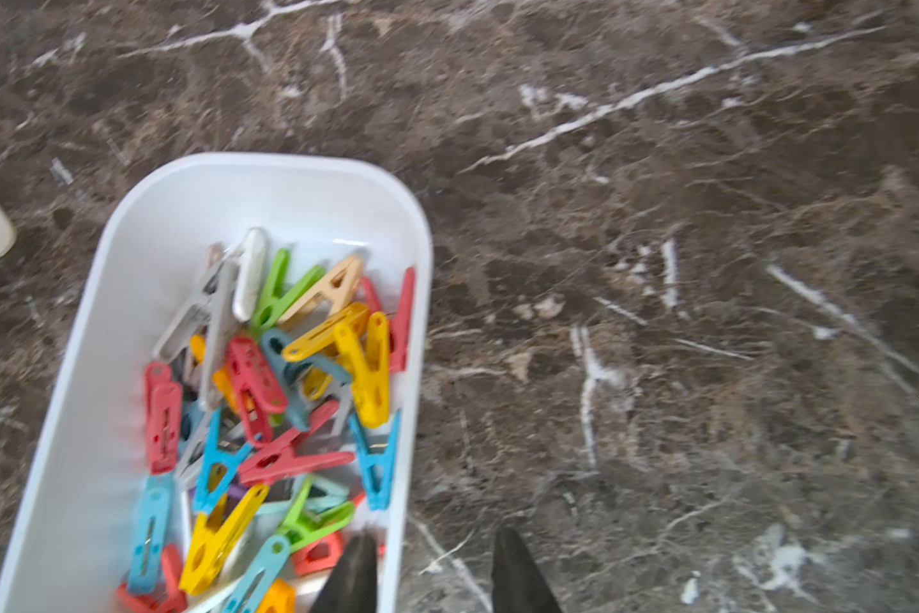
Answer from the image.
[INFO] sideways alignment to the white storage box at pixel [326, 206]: 2.4 in left
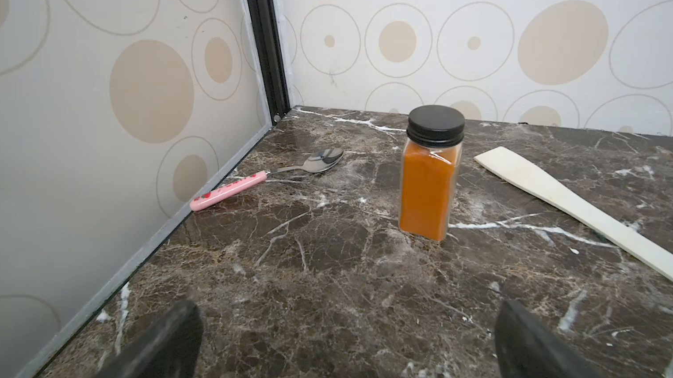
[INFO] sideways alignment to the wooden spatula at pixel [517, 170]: 7.6 in right
